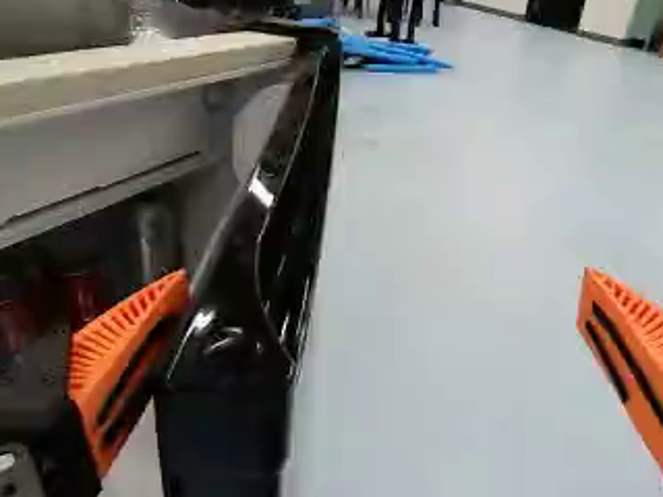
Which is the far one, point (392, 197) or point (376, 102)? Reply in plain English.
Point (376, 102) lies farther out.
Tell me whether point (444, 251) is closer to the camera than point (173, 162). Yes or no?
no
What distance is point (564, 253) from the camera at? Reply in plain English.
It's 1.63 m away.
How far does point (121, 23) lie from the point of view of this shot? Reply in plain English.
About 0.46 m from the camera.
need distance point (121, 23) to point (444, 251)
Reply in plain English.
My estimate is 1.28 m.
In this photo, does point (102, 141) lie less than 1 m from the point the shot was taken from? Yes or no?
yes
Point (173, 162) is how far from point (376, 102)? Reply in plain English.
They're about 2.45 m apart.
